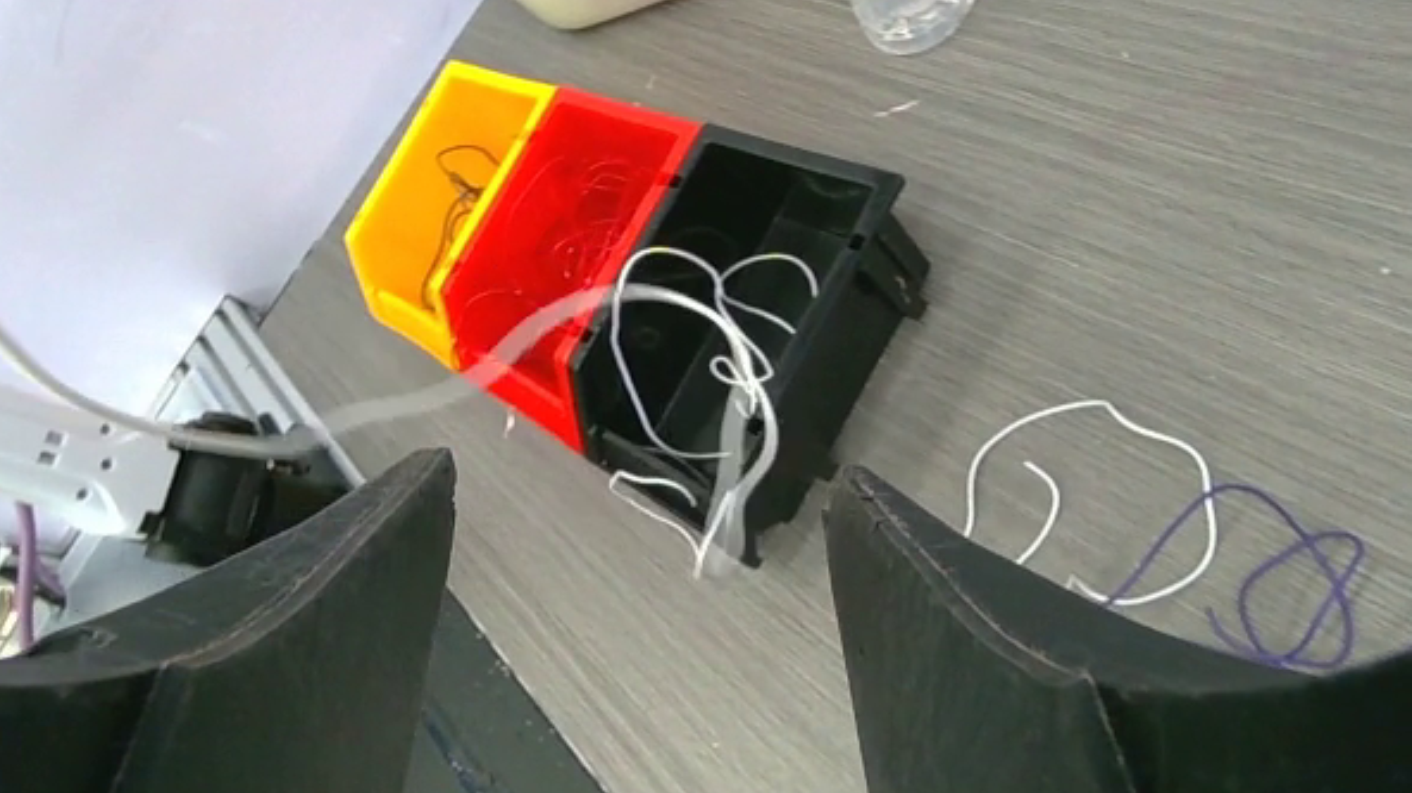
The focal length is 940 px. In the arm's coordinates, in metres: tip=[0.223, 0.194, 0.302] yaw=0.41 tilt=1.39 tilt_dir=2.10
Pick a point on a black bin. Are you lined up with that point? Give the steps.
Black bin: at (748, 196)
Where the gripper would land, going straight down: (1046, 692)
Error right in the image ≈ -0.099 m
Error up in the image ≈ 0.254 m
Image right, in the arm's axes = (cos(yaw), sin(yaw)) = (cos(0.41), sin(0.41)) = (0.917, 0.399)
Image up, in the arm's axes = (-sin(yaw), cos(yaw)) = (-0.399, 0.917)
Move = error right × image right + error up × image up = -0.099 × (0.917, 0.399) + 0.254 × (-0.399, 0.917) = (-0.192, 0.193) m
Target = tip + move = (0.223, 0.194) + (-0.192, 0.193) = (0.031, 0.387) m
Length of the move = √((-0.192)² + 0.193²) = 0.272 m
Lined up (within 0.02 m)? 0.272 ≥ 0.02, so no
